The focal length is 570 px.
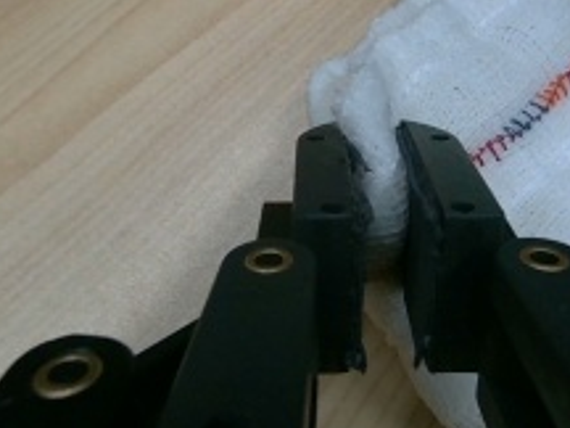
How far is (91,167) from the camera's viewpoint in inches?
5.24

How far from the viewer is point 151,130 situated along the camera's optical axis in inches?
5.34

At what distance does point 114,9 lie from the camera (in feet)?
0.491

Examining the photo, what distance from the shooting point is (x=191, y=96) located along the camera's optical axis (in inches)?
5.45

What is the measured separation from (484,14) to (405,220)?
5.2 centimetres

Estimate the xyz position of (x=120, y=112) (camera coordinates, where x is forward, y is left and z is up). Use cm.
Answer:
(13.8, 3.8, 2.4)

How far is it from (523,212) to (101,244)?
0.281 feet

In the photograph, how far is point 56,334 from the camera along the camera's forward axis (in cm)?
11.9

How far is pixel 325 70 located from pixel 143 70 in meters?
0.047

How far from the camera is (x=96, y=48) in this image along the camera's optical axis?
145mm

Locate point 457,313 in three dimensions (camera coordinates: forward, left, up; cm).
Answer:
(8.1, -2.5, -1.4)

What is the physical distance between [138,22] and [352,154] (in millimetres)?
78

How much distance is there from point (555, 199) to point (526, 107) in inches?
0.74

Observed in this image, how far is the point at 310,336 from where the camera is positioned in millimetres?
63

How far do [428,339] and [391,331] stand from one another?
0.051 feet

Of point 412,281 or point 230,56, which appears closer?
point 412,281

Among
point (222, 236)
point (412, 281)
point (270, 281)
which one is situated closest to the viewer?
point (270, 281)

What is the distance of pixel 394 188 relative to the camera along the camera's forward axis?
0.095m

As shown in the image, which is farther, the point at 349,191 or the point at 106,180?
the point at 106,180

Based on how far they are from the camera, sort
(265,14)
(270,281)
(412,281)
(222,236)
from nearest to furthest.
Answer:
(270,281)
(412,281)
(222,236)
(265,14)

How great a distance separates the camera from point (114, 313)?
120 mm

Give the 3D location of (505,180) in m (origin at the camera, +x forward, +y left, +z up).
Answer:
(0.101, -0.040, 0.006)
